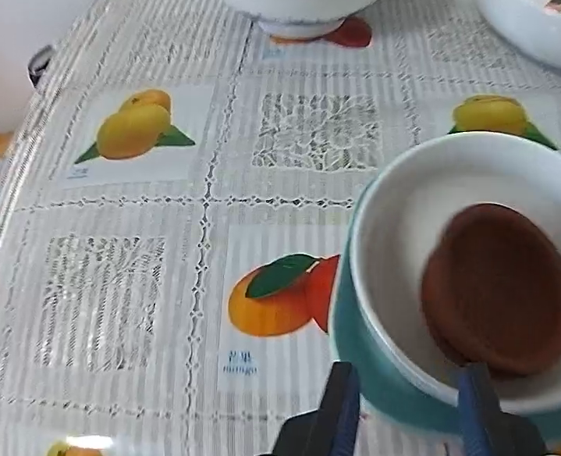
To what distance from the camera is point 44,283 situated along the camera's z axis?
264 mm

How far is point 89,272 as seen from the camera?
0.871 feet

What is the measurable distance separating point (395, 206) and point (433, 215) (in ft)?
0.054

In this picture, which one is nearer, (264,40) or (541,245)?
(541,245)

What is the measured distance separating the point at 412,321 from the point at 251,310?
0.102m

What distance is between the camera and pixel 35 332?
0.249m

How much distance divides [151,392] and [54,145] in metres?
0.200

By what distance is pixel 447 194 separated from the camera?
0.629ft

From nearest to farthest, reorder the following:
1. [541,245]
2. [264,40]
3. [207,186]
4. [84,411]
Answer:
[541,245] → [84,411] → [207,186] → [264,40]

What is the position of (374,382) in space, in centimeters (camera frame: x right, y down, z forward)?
(3.6, 6.2, 18.3)

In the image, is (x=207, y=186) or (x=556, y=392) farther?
(x=207, y=186)

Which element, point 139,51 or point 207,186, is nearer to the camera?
point 207,186

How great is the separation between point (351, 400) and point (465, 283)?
0.281 feet

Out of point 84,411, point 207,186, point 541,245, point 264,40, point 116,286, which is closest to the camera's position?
point 541,245

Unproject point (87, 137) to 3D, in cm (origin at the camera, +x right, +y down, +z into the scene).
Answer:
(-14.2, -6.5, 32.4)

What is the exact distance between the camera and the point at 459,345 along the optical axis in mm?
157

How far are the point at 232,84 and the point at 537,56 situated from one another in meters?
0.235

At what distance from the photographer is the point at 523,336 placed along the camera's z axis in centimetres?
16.5

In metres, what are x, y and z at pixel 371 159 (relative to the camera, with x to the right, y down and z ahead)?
(0.054, -0.042, 0.289)

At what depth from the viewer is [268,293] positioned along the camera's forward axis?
0.250 m

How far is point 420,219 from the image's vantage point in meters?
0.186

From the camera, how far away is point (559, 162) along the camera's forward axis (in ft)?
0.611

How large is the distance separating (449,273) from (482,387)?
0.073 m
